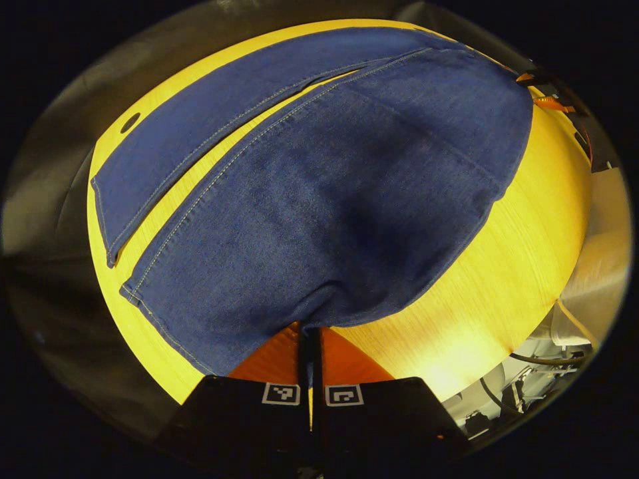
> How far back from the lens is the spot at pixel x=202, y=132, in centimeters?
approximately 16.9 centimeters
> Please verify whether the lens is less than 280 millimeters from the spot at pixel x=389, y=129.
yes
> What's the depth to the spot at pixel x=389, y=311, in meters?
approximately 0.127 meters
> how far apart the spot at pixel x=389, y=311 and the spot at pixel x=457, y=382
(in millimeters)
approximately 114 millimeters
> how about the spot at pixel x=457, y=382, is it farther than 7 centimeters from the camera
yes
